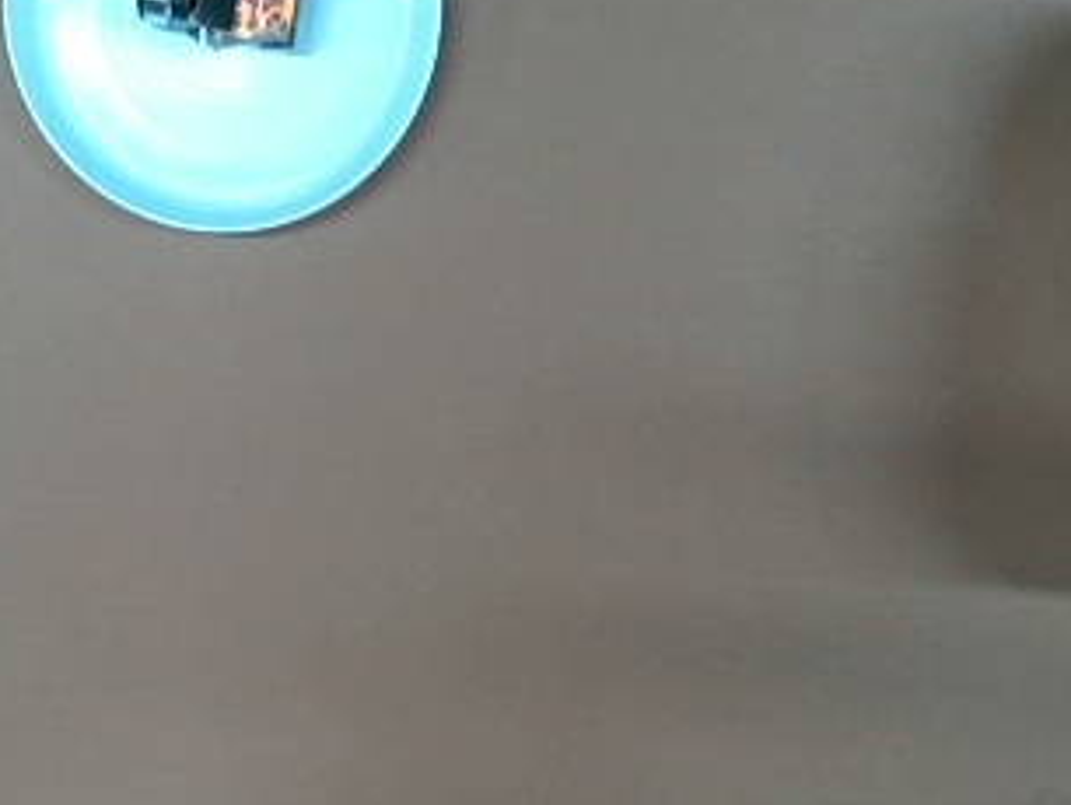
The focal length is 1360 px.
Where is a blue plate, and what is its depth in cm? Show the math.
Pixel: (201, 138)
Edges: (5, 3), (442, 3)
Apparent size = 442 - 5 = 437 px
Actual size ≈ 18.5 cm
Distance from the camera = focal length * actual size / apparent size = 1360 * 18.5 / 437 = 57.6 cm
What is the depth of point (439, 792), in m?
0.656
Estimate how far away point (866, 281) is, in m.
0.599
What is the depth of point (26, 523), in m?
0.634
